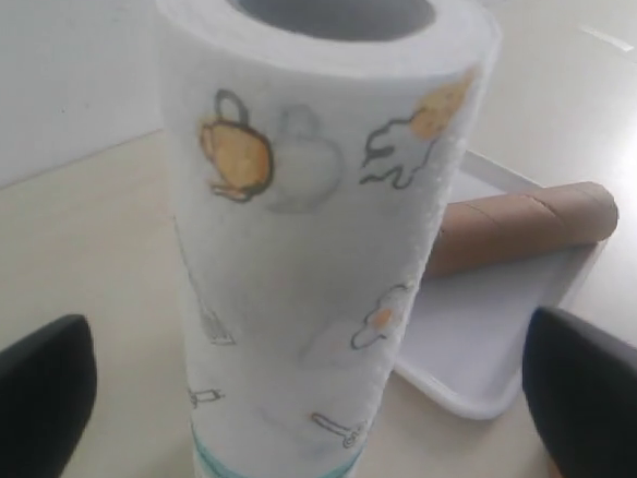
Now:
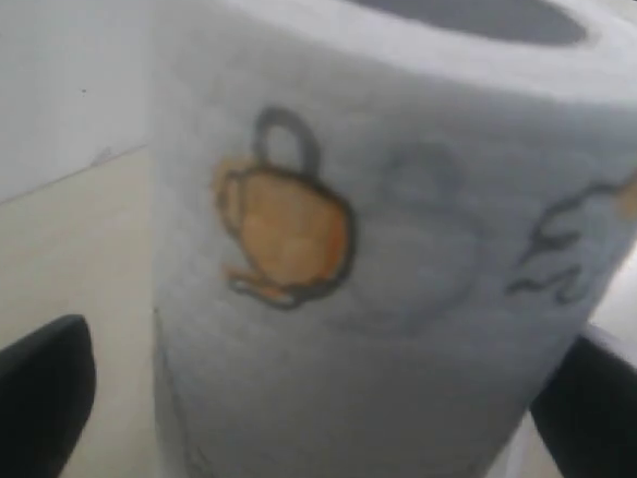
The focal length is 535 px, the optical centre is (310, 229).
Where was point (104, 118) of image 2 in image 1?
hidden
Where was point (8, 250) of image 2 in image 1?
[123, 182]
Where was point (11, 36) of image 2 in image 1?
[130, 8]
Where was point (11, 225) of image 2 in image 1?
[126, 163]
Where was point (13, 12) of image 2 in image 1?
out of view
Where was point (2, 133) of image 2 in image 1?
[122, 88]
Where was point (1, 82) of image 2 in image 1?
[122, 46]
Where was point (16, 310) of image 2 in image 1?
[127, 227]
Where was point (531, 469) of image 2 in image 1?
hidden
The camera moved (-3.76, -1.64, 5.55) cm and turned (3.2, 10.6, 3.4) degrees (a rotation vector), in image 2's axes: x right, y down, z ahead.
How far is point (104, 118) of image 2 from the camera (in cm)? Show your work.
Same point in image 1: hidden, so can't triangulate
Depth ≈ 42.6 cm
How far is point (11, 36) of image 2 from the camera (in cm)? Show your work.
Same point in image 1: (130, 8)
Lens distortion: small
With the camera's turn undone = (130, 8) rotated by (-3.2, -10.6, -3.4) degrees = (3, 40)
Parallax in x = 3 - 11 = -8 px, too small to triangulate
Depth ≈ 33.1 cm
